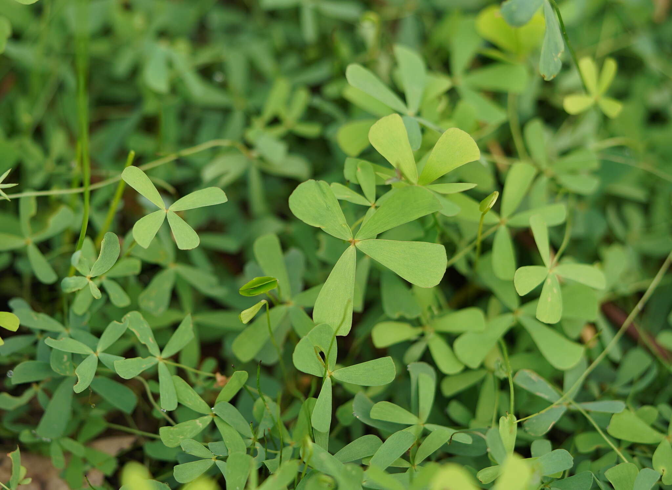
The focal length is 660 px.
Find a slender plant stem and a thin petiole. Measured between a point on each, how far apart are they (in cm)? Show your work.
Slender plant stem: pixel (142, 167), depth ≈ 12.6 cm
Thin petiole: pixel (114, 202), depth ≈ 11.9 cm
Gap in the image plane ≈ 0.8 cm
Depth gap = 12.6 - 11.9 = 0.7 cm
Distance = sqrt(gap in the image plane^2 + depth gap^2) = sqrt(0.8^2 + 0.7^2) = 1.1 cm
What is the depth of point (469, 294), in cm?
13.2
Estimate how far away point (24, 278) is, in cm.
13.3
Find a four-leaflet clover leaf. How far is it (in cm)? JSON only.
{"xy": [366, 241], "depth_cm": 10.5}
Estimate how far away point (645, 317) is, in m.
0.140
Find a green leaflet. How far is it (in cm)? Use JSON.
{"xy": [409, 259], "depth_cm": 10.3}
